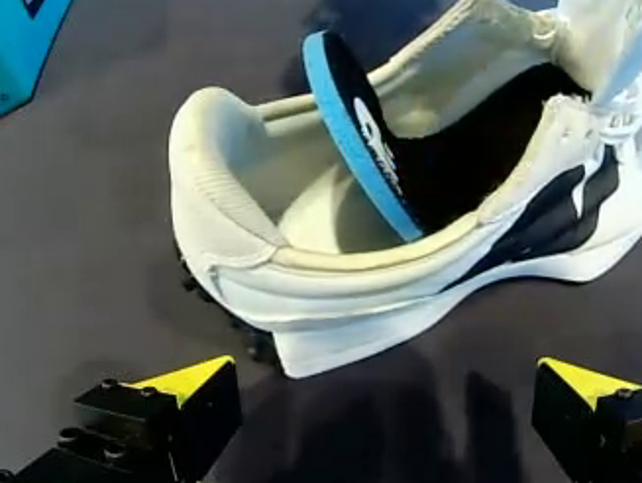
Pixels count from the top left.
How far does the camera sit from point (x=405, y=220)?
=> 115 mm.
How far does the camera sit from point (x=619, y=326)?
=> 174 mm.
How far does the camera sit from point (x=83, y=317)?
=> 209 mm.
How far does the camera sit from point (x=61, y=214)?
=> 241 mm.
